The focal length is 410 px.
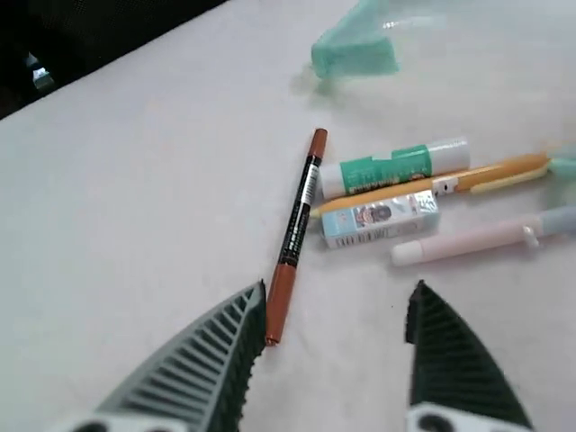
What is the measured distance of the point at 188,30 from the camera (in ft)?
1.307

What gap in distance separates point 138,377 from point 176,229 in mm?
187

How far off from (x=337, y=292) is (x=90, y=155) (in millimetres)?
240

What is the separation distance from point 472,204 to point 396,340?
0.087m

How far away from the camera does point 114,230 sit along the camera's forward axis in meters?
0.283

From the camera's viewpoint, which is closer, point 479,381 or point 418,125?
point 479,381

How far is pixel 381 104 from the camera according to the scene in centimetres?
28.3

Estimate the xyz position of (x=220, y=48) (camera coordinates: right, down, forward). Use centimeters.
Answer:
(-6.3, -15.3, 37.0)

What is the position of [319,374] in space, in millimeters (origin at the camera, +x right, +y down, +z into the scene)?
(14, 77, 198)

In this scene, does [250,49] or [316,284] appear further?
[250,49]

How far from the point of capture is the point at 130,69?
387 mm

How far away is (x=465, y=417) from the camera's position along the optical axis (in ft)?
0.250

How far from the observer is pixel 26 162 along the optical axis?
1.147 ft

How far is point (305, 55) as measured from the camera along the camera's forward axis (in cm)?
33.4

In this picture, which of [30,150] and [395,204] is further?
[30,150]

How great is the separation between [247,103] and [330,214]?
140 mm

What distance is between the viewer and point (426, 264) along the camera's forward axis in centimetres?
21.3

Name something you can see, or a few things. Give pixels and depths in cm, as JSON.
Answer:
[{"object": "small boxed eraser", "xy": [378, 219], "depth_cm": 21.9}, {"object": "orange pencil", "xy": [432, 186], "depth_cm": 22.5}, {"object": "pale pink pen", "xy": [477, 238], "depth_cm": 20.7}]
